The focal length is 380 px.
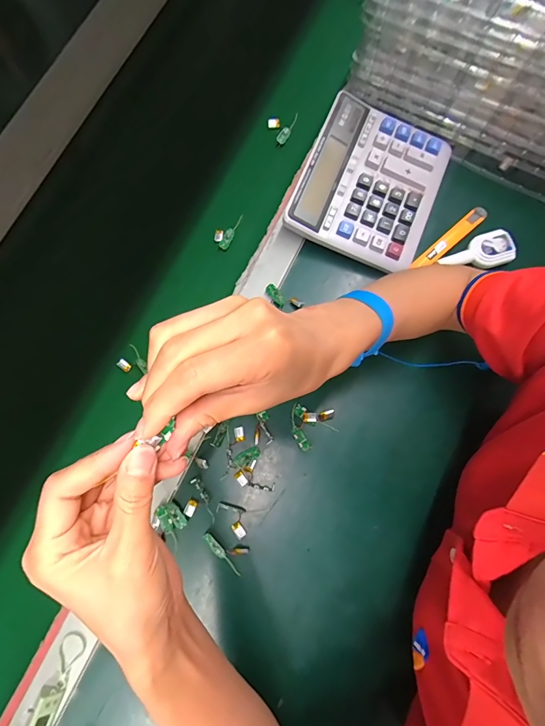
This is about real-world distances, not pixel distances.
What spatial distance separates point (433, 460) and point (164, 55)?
1106 mm

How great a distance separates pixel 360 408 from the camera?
1.359 ft

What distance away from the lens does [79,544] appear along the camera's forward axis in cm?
19.7

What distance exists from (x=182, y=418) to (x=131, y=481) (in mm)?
42

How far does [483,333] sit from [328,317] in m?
0.152

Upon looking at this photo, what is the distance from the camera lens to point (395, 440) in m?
0.411

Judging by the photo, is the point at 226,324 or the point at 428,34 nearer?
the point at 226,324

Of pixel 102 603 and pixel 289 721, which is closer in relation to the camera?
pixel 102 603

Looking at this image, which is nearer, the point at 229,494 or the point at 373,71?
the point at 229,494

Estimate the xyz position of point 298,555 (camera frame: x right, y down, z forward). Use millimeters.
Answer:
(26, 197, 385)

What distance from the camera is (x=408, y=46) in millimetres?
404

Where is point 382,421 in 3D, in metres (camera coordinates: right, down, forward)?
(0.120, 0.065, 0.413)

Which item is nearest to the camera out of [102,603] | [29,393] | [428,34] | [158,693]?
[102,603]

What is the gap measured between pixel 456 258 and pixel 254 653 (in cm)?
46.7

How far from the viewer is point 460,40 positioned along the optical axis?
0.375m

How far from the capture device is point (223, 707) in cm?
25.0

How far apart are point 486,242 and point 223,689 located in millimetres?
487

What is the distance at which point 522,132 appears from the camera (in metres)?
0.415

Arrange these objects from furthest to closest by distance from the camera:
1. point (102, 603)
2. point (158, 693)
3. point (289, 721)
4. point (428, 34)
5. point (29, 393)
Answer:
point (29, 393) → point (428, 34) → point (289, 721) → point (158, 693) → point (102, 603)

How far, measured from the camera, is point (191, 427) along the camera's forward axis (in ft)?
0.665

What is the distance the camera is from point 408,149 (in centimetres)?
45.0

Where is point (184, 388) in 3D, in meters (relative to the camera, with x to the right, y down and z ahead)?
(-0.043, 0.012, 0.182)

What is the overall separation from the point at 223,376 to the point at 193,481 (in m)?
0.251
